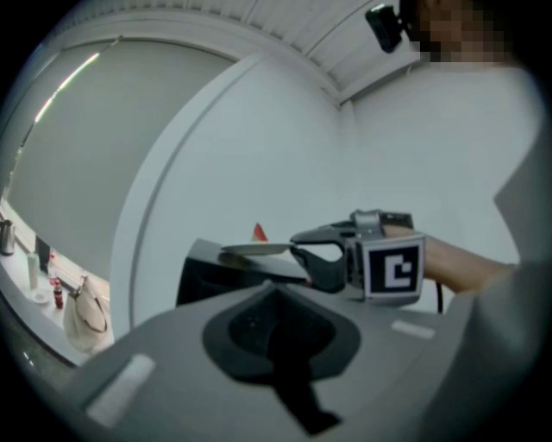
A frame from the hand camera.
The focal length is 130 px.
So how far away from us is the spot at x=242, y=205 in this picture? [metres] 0.522 m.
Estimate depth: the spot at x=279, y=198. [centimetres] The spot at x=279, y=198 sits about 61.0 cm away.
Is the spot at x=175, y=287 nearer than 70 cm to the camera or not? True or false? true
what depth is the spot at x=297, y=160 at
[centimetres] The spot at x=297, y=160 sits about 69.1 cm away.
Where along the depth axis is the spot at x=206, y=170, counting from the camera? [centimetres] Its depth is about 46.1 cm.
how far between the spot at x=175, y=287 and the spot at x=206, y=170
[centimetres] roughly 46.2 cm
